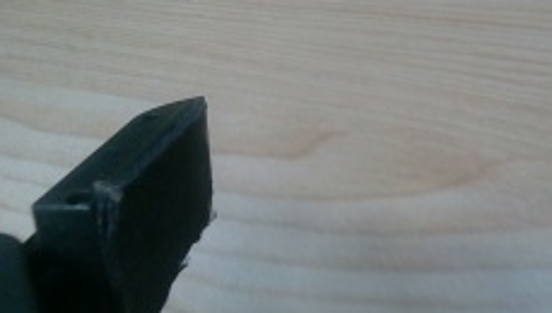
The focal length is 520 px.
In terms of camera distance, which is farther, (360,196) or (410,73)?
(410,73)

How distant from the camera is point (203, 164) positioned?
3.84 inches

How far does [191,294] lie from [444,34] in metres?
0.13

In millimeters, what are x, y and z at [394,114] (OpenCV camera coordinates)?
(40, -14, 173)

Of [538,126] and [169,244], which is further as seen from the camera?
[538,126]

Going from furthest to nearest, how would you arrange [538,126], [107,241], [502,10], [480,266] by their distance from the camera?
[502,10], [538,126], [480,266], [107,241]

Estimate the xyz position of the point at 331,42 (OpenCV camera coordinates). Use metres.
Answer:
(0.022, -0.044, 0.198)

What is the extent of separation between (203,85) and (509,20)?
0.12m

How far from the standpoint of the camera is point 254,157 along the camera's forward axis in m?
0.17

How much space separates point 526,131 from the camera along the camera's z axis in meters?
0.16

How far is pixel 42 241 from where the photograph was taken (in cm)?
7.1

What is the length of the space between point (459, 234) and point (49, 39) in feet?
0.56

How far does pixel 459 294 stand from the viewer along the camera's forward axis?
0.13m

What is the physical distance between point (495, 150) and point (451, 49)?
0.05 meters

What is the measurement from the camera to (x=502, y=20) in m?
0.20

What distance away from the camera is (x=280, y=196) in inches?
6.28

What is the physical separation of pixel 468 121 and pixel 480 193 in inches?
1.12

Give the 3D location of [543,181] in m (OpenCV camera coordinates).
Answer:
(0.081, 0.008, 0.149)

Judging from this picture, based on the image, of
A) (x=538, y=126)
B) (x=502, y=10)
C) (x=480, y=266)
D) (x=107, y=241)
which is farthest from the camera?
(x=502, y=10)

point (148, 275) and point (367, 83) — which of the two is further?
point (367, 83)

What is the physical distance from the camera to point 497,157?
6.17 inches

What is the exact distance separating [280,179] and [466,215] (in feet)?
0.18

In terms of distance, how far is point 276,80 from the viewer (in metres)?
0.19
